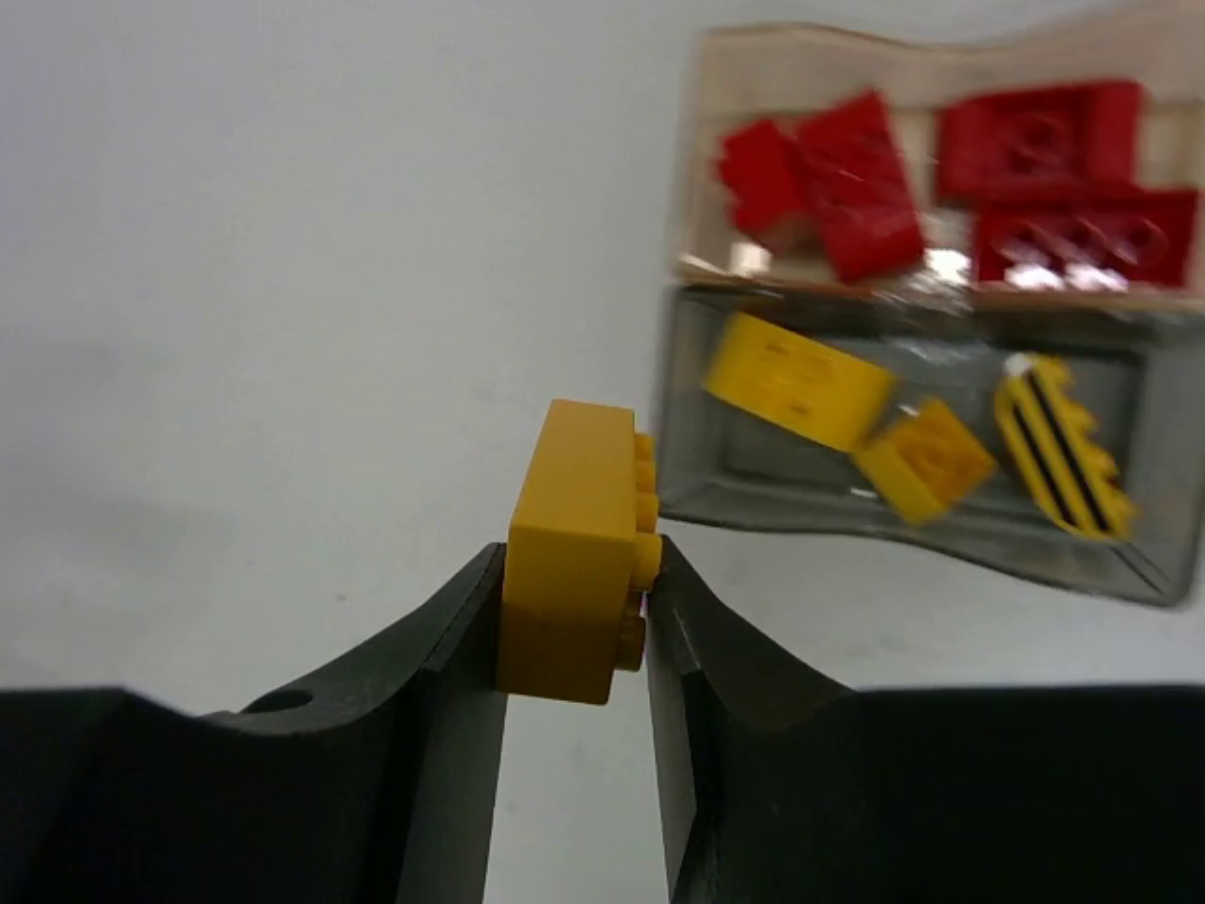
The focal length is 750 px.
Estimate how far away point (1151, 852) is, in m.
0.03
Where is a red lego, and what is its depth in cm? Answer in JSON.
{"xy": [855, 183], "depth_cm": 23.9}
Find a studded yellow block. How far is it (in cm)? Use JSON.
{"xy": [927, 462], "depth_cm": 25.2}
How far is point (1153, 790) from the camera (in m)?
0.03
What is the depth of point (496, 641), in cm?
11.0
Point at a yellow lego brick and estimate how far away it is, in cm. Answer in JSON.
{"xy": [584, 547], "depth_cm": 11.6}
